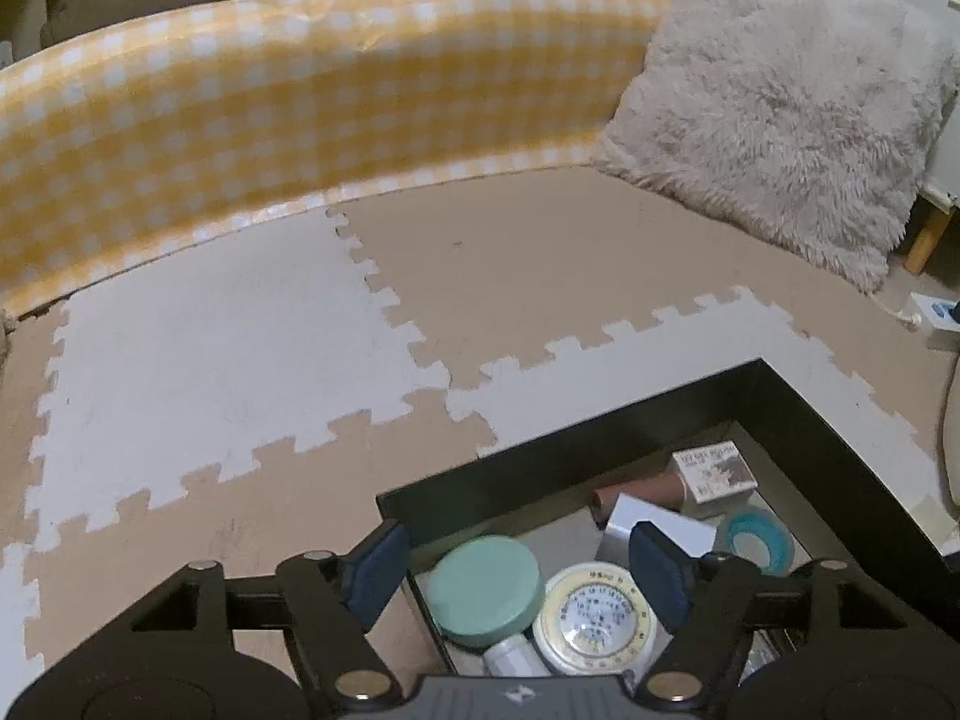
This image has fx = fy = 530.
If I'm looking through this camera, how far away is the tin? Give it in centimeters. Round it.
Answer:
20 cm
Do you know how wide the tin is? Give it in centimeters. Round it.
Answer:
5 cm
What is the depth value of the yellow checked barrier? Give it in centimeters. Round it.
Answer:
34 cm
